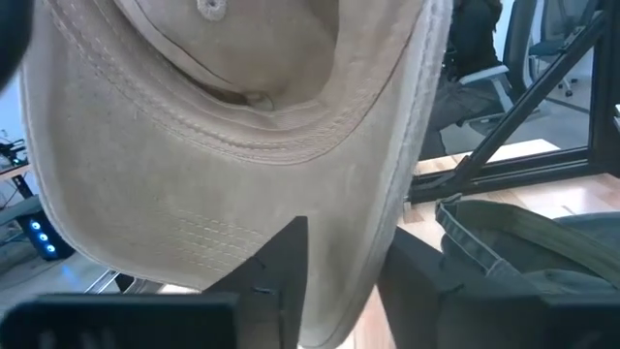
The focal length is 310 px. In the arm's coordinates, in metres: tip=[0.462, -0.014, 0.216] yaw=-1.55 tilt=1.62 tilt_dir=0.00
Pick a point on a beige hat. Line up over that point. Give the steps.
Beige hat: pixel (227, 112)
Where the gripper would land: (341, 232)
Offset right in the picture ≈ -0.037 m
Offset up in the picture ≈ 0.050 m
Picture right, in the arm's axes = (cos(yaw), sin(yaw)) = (cos(-1.55), sin(-1.55)) = (0.021, -1.000)
Picture up, in the arm's axes = (-sin(yaw), cos(yaw)) = (1.000, 0.021)
Move = offset right · picture right + offset up · picture up = -0.037 · (0.021, -1.000) + 0.050 · (1.000, 0.021) = (0.049, 0.038) m
Target = tip + move = (0.462, -0.014) + (0.049, 0.038) = (0.511, 0.024) m
Distance to move = √(0.049² + 0.038²) = 0.062 m
Already lined up (within 0.02 m)? 0.062 ≥ 0.02, so no
